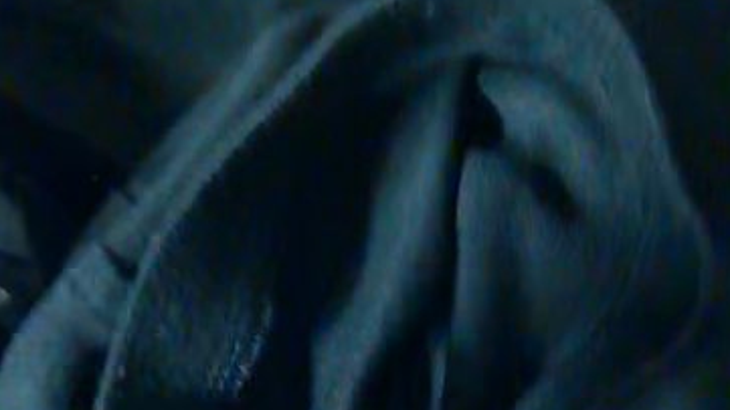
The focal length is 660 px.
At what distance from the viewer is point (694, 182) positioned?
0.395 ft

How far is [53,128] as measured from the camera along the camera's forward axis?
0.197 metres

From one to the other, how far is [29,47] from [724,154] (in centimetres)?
17.2

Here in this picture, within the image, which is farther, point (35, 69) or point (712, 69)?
point (35, 69)

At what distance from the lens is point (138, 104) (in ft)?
0.634

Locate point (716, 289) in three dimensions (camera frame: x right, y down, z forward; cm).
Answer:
(6.6, 1.6, 11.4)

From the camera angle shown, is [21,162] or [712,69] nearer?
[712,69]

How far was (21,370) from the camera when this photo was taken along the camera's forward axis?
11.1 cm

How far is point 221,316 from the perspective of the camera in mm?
115

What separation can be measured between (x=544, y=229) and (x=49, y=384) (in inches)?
3.52

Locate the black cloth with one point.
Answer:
(409, 245)

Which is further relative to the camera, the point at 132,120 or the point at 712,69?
the point at 132,120

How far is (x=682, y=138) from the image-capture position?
0.123 metres

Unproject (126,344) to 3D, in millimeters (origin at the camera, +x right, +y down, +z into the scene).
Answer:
(-36, 22, 105)

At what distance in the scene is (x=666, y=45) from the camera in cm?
12.8

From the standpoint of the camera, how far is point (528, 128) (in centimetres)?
12.7

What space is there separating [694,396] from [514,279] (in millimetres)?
40

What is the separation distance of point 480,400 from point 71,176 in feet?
0.455
